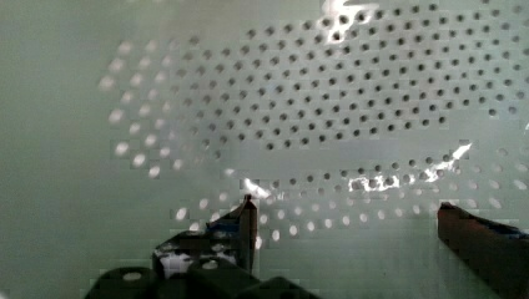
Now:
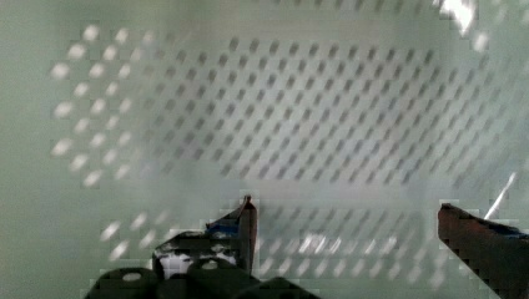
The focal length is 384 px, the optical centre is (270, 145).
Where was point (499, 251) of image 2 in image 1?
on the gripper
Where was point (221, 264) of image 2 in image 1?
on the gripper
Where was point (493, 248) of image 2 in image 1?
on the gripper
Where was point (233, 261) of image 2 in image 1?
on the gripper
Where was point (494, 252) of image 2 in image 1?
on the gripper
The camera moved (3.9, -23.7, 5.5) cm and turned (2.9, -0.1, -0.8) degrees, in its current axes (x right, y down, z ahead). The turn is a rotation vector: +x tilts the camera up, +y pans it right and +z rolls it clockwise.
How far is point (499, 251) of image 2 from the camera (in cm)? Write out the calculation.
Match in image 1: it moves with the camera, so can't triangulate
Depth by eye ≈ 12.8 cm
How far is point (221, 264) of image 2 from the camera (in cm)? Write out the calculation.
Match in image 1: it moves with the camera, so can't triangulate
Depth by eye ≈ 10.3 cm
